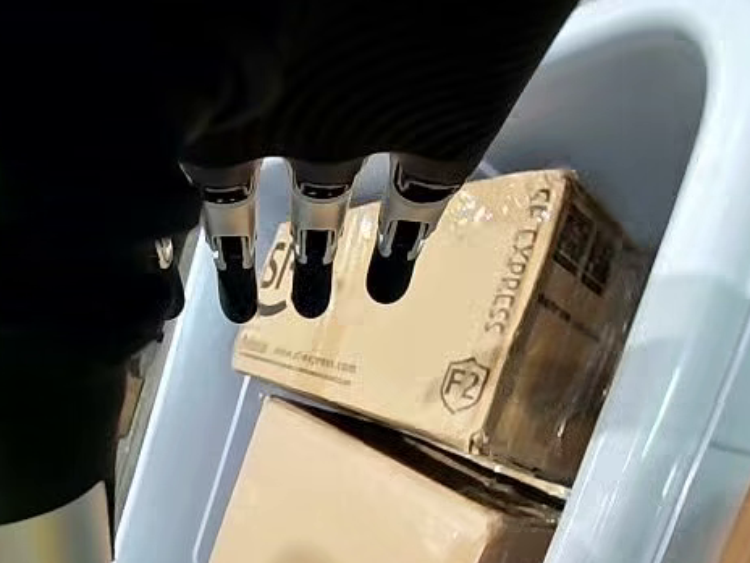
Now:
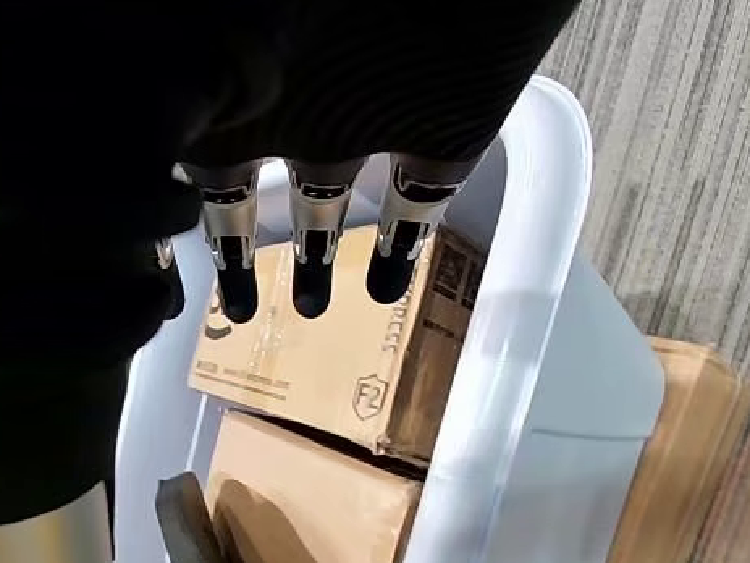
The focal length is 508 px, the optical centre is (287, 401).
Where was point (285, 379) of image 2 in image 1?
[350, 361]
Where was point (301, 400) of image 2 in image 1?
[370, 386]
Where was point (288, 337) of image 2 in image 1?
[355, 313]
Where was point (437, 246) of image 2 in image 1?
[564, 205]
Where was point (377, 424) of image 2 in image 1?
[472, 418]
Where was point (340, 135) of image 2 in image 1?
on the gripper
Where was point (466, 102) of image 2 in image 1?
on the gripper
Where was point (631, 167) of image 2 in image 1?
hidden
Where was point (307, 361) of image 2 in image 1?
[380, 342]
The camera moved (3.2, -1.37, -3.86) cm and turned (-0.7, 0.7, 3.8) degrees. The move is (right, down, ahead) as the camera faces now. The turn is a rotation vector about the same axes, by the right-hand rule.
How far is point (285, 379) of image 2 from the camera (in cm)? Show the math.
In image 1: (350, 361)
Lens distortion: small
With the camera's turn undone = (350, 361) rotated by (0.7, -0.7, -3.8) degrees = (341, 351)
Parallax in x = 341 - 285 = 56 px
Pixels from centre = 341 - 287 = 54 px
Depth = (focal length * move right - pixels from centre * move ahead) / parallax = (508 * 3.2 - 54 * (-3.86)) / 56 = (1625.6 - (-208.44)) / 56 = 1834.04 / 56 = 32.8 cm
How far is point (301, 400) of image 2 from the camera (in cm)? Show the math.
In image 1: (370, 386)
Lens distortion: small
With the camera's turn undone = (370, 386) rotated by (0.7, -0.7, -3.8) degrees = (362, 375)
Parallax in x = 362 - 301 = 61 px
Pixels from centre = 362 - 287 = 75 px
Depth = (focal length * move right - pixels from centre * move ahead) / parallax = (508 * 3.2 - 75 * (-3.86)) / 61 = (1625.6 - (-289.5)) / 61 = 1915.1 / 61 = 31.4 cm
